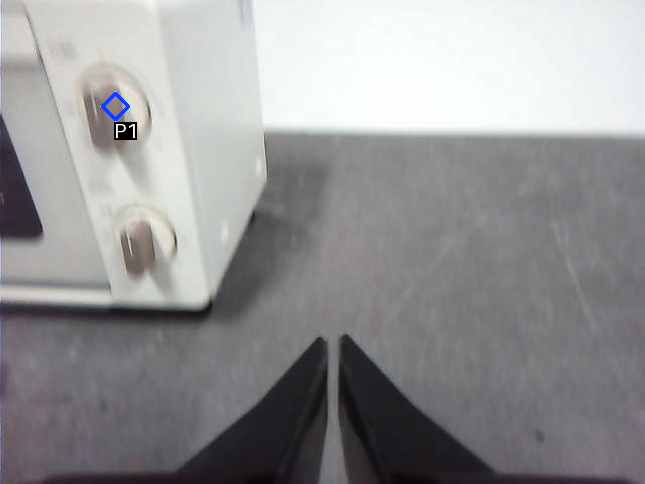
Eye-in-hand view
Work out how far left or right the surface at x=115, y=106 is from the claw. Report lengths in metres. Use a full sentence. Taken left-right from the claw, the surface at x=115, y=106 is located 0.106 metres left.
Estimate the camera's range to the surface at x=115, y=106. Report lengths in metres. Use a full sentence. The distance between the lens and the surface at x=115, y=106 is 0.223 metres.
